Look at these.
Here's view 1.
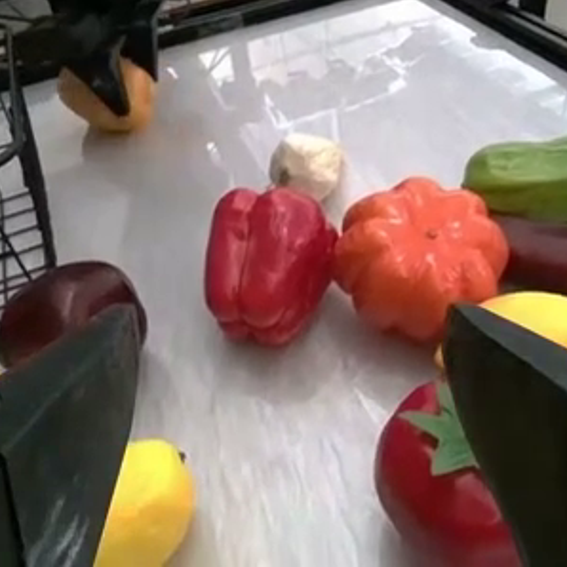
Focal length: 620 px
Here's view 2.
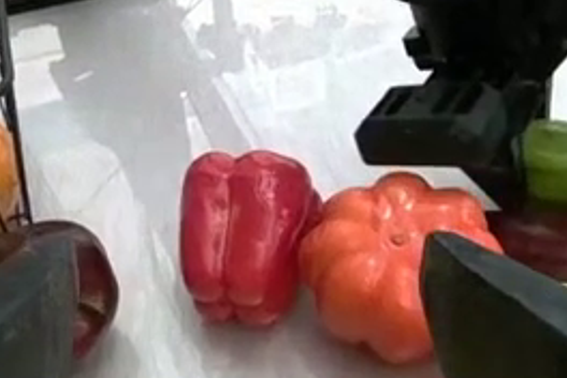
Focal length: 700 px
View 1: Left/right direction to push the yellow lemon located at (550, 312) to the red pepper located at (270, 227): left.
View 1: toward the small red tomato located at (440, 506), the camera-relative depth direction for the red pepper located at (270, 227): closer
